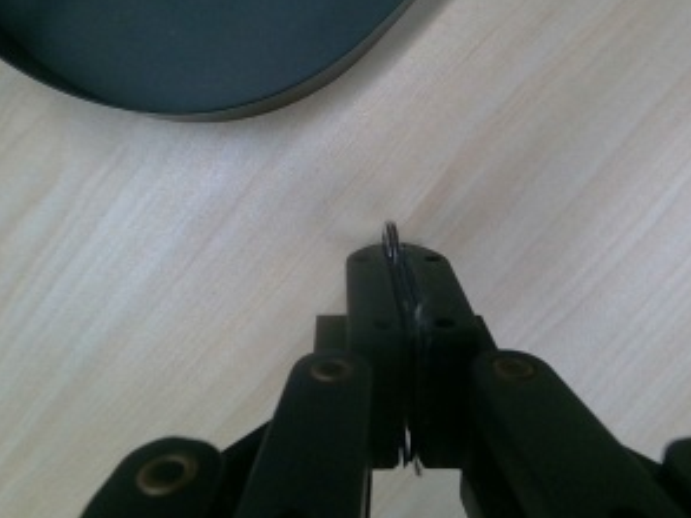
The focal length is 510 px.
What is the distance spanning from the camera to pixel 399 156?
0.544ft

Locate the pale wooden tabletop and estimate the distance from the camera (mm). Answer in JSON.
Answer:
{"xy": [83, 281], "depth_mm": 168}

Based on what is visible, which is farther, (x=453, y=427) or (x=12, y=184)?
(x=12, y=184)

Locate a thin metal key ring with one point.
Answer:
(392,255)

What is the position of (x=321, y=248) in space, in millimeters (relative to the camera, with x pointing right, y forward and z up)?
(-8, 170, 4)

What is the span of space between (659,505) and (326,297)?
130mm

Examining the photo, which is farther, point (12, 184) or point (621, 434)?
point (621, 434)

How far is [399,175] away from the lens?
0.548 feet

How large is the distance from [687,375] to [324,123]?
15.6cm

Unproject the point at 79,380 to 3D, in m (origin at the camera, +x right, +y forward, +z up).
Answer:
(-0.091, 0.174, -0.041)

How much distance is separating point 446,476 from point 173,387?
103 mm

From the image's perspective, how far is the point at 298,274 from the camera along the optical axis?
6.73 inches

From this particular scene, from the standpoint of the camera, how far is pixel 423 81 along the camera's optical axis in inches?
6.38

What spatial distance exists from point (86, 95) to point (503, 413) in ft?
0.48

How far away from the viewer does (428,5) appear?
6.23 inches

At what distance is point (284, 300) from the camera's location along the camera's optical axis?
17.2cm

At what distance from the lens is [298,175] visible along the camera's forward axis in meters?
0.17

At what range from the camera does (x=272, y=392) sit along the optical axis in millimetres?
178

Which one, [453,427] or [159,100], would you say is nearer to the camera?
[453,427]
